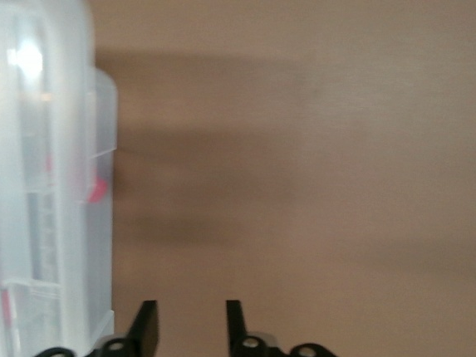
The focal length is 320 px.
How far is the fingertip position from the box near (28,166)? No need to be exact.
~15 cm
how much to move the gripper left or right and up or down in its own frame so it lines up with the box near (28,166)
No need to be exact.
11 cm to the left, then 8 cm up
